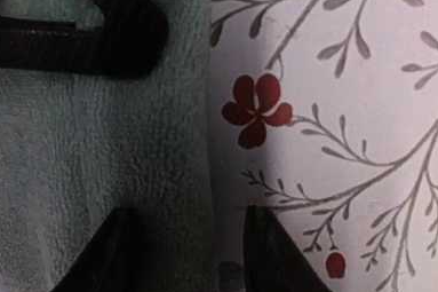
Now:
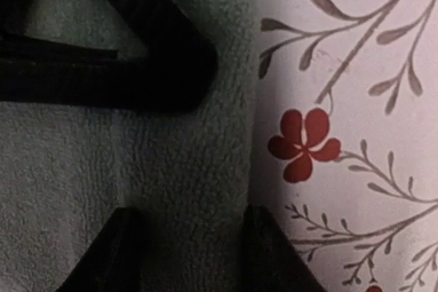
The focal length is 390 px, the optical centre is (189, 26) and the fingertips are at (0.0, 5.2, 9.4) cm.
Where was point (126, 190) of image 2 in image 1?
[92, 160]
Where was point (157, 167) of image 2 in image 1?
[120, 133]
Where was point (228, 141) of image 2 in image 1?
[183, 103]
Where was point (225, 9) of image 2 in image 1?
out of view
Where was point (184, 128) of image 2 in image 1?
[141, 93]
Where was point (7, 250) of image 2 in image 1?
out of view
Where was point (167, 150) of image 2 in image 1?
[128, 115]
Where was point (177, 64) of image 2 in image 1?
[130, 30]
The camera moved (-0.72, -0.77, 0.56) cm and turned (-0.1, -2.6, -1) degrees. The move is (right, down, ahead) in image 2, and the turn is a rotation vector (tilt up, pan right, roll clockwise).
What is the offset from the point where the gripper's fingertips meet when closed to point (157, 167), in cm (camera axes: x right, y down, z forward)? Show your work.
Match in image 1: (120, 133)
Lens distortion: small
Corrected for the turn = (120, 133) rotated by (0.1, 2.6, 1) degrees = (136, 130)
Shift in y = 130 - 167 = -37 px
Pixels from centre = 130 - 26 = 104 px
Depth = (focal length * move down - pixels from centre * move ahead) / shift = (390 * (-0.77) - 104 * 0.56) / (-37) = (-300.3 - 58.24) / (-37) = -358.54 / (-37) = 9.7 cm
Right of the camera ~ -0.8 cm
Down from the camera ~ 3.7 cm
From the fingertips = (right, down, depth) - fingertips = (-0.8, 3.7, 9.7) - (0.0, 5.2, 9.4) = (-0.8, -1.5, 0.3) cm
Between the fingers? maybe
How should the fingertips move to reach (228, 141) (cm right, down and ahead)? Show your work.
Match in image 1: (183, 103)
Lens distortion: small
Corrected for the turn = (183, 103) rotated by (0.1, 2.6, 1) degrees = (199, 102)
Shift in y = 102 - 141 = -39 px
Pixels from centre = 102 - 26 = 76 px
Depth = (focal length * move down - pixels from centre * move ahead) / shift = (390 * (-0.77) - 76 * 0.56) / (-39) = (-300.3 - 42.56) / (-39) = -342.86 / (-39) = 8.8 cm
Right of the camera = (x - centre x) * depth / focal length = (228 - 189) * 8.8 / 390 = 0.9 cm
Down from the camera = (y - centre y) * depth / focal length = (141 - 26) * 8.8 / 390 = 2.6 cm
From the fingertips = (right, down, depth) - fingertips = (0.9, 2.6, 8.8) - (0.0, 5.2, 9.4) = (0.9, -2.6, -0.6) cm
Between the fingers? no
